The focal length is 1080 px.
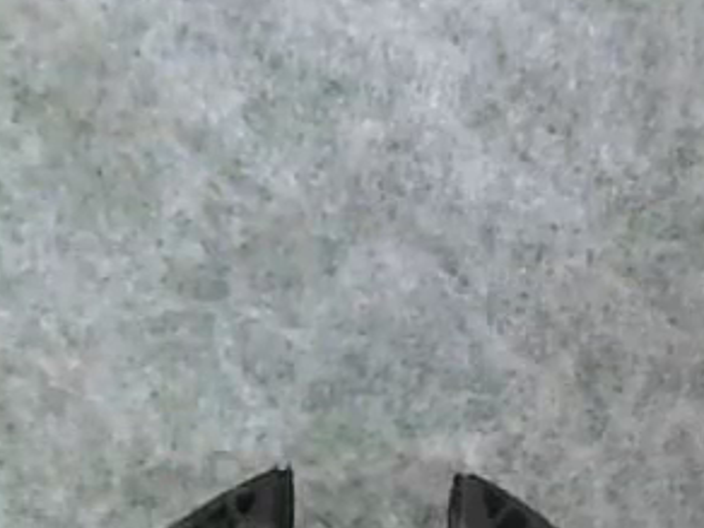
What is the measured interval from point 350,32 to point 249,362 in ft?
0.163

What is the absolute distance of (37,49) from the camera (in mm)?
152

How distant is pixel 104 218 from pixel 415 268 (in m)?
0.044

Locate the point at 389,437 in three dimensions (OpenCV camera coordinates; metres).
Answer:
(0.005, 0.025, 0.153)

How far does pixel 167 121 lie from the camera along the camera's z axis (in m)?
0.153

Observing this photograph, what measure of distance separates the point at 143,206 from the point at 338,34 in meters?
0.037

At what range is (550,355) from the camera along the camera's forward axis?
0.520ft

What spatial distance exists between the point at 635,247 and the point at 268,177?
0.183 feet

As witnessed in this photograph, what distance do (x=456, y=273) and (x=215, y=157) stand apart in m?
0.038

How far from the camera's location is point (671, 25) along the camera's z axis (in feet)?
0.551

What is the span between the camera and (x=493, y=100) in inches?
6.37

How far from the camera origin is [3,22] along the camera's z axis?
15.1 centimetres

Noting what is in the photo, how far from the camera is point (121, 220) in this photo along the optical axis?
15.1 cm

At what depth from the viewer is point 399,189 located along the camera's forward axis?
15.8 centimetres

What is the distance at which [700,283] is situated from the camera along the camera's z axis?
0.164 m

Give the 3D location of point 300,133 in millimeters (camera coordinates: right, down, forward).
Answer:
(-7, -18, 156)

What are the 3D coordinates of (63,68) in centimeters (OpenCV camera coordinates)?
(-3.9, -2.6, 15.2)
